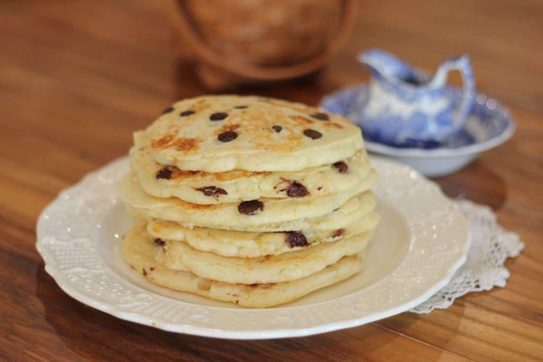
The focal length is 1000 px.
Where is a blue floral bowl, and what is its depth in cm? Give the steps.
Position in the image: (443, 152)
Edges: (320, 105), (509, 138)
Span in the image = √((509 − 320)² + (138 − 105)²) = 192 px
Actual span ≈ 13.5 cm
Distance = focal length × actual span / span in the image = 1000 × 13.5 / 192 = 70.3 cm
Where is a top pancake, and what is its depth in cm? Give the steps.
Position in the image: (248, 134)
Edges: (136, 139), (361, 138)
Span in the image = √((361 − 136)² + (139 − 138)²) = 225 px
Actual span ≈ 11.5 cm
Distance = focal length × actual span / span in the image = 1000 × 11.5 / 225 = 51.1 cm
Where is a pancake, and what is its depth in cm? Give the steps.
Position in the image: (236, 211)
Edges: (123, 200), (368, 191)
Span in the image = √((368 − 123)² + (200 − 191)²) = 245 px
Actual span ≈ 12.1 cm
Distance = focal length × actual span / span in the image = 1000 × 12.1 / 245 = 49.4 cm
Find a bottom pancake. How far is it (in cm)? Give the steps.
Position in the image: (227, 290)
Edges: (123, 257), (359, 271)
Span in the image = √((359 − 123)² + (271 − 257)²) = 236 px
Actual span ≈ 12.0 cm
Distance = focal length × actual span / span in the image = 1000 × 12.0 / 236 = 50.8 cm
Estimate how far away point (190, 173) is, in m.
0.50
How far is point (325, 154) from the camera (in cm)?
50.2
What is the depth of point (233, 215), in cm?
49.0
